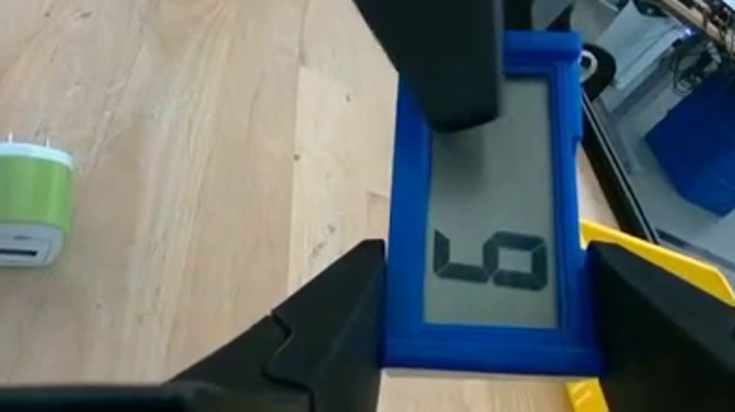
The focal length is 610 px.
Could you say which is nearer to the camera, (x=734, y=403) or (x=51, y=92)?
(x=734, y=403)

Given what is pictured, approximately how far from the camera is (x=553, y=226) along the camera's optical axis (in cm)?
9.8

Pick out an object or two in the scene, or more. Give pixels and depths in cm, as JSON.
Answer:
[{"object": "grey screen", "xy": [489, 241], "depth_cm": 9.8}]

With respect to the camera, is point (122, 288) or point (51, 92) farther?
point (51, 92)

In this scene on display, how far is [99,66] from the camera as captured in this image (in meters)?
0.318

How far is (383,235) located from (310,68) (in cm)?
14.2

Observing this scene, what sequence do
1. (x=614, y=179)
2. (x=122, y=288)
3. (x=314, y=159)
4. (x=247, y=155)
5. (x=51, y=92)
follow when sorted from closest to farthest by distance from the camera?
(x=122, y=288)
(x=51, y=92)
(x=247, y=155)
(x=314, y=159)
(x=614, y=179)

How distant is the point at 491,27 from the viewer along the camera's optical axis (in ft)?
0.295

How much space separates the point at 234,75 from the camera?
37.2 cm

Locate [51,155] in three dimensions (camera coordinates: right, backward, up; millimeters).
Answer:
(-117, -234, 19)

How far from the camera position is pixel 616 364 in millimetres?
87

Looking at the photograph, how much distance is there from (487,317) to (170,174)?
23.6cm

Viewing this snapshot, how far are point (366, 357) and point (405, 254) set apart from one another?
0.065 ft

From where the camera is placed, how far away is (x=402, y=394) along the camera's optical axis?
0.288 meters

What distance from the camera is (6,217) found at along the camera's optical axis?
0.216 metres

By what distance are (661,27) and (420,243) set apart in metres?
3.648

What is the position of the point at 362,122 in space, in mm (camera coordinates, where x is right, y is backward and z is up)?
(-2, -412, 58)

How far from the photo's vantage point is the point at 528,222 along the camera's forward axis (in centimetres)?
9.9
